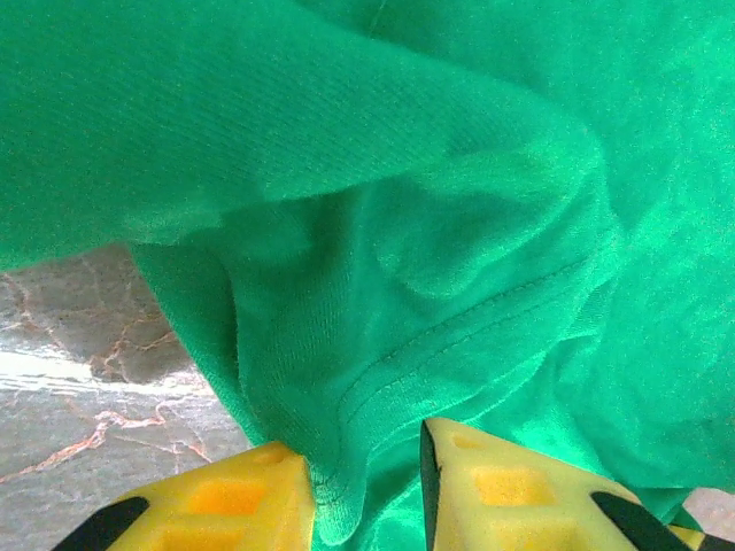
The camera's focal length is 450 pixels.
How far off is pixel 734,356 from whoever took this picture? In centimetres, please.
23.3
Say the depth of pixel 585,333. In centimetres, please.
15.7
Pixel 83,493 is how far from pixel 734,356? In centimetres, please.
28.9
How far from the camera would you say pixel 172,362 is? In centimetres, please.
10.1
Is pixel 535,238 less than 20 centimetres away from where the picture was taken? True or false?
True
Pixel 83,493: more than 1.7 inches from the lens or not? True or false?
True
